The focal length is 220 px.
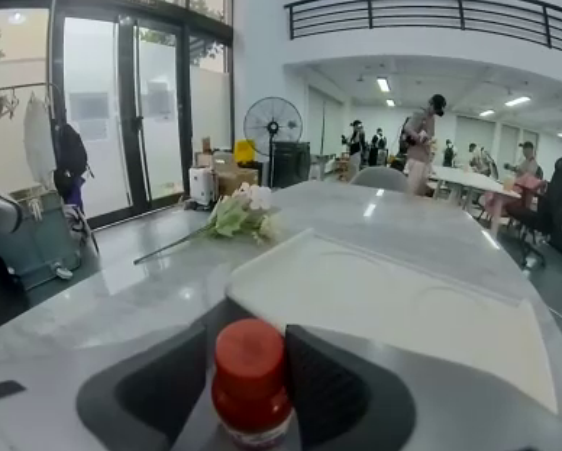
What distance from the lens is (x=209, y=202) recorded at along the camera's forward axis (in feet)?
8.688

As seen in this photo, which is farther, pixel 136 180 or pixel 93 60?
pixel 136 180

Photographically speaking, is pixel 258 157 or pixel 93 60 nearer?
pixel 93 60

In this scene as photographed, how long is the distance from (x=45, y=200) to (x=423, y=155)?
3874mm

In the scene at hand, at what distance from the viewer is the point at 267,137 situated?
9.875ft

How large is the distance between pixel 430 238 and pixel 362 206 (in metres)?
0.231

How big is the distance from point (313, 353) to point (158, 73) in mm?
3171

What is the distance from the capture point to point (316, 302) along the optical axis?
6.34 inches

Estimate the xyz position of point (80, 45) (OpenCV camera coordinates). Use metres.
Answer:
(-1.932, -1.821, 1.224)

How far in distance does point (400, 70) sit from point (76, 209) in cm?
533.8

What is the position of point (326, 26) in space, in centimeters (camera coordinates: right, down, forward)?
(94.0, -347.2, 307.1)

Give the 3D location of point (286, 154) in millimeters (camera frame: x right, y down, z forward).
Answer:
(98, -1123, 3387)

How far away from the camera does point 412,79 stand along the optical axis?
12.211 feet

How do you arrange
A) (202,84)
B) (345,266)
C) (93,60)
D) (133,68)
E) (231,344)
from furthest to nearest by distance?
(202,84)
(133,68)
(93,60)
(345,266)
(231,344)

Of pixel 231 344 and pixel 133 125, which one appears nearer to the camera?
pixel 231 344

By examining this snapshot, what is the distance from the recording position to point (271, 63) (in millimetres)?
3293

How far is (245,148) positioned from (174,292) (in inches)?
129.10

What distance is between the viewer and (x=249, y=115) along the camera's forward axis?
2688mm

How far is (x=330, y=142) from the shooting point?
18.003 ft

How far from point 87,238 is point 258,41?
3730mm

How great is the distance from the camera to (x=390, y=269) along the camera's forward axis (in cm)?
20.3

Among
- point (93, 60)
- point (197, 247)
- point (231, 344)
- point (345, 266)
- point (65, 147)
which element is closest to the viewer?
point (231, 344)

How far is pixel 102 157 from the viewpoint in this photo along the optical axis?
184.1cm
